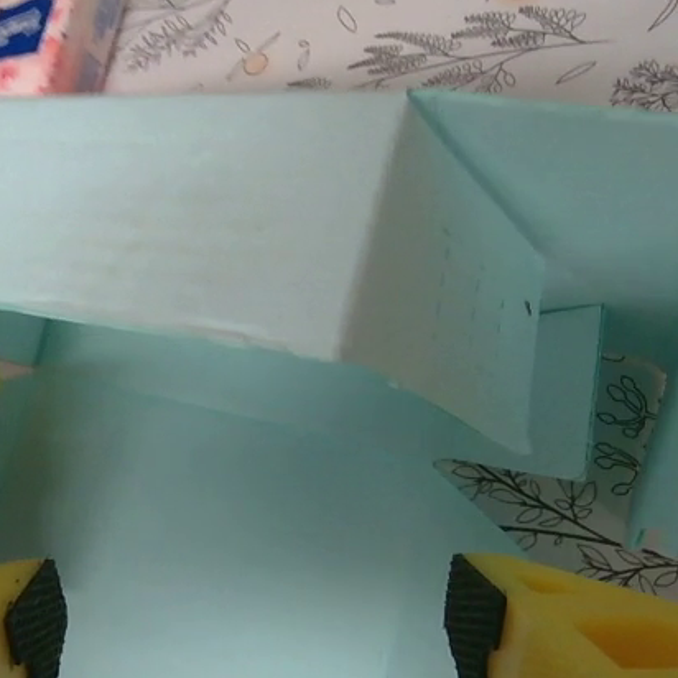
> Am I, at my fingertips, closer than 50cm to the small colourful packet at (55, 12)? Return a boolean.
true
